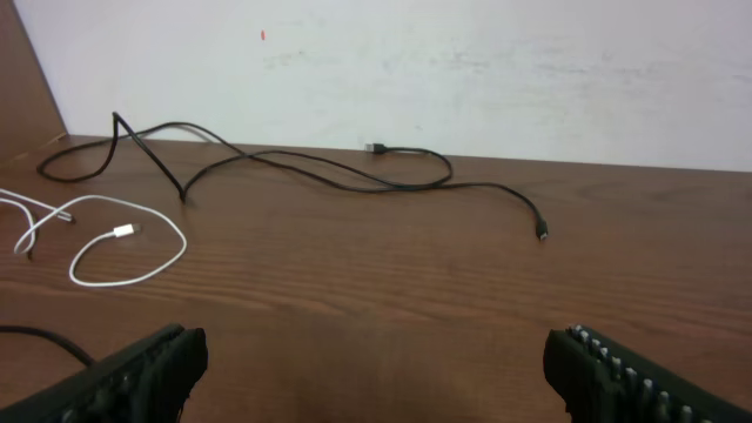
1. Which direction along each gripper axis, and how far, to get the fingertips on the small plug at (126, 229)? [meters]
Left 0.270 m / down 0.123 m / forward 0.283 m
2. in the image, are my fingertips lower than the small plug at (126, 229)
Yes
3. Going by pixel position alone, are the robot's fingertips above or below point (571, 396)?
Above
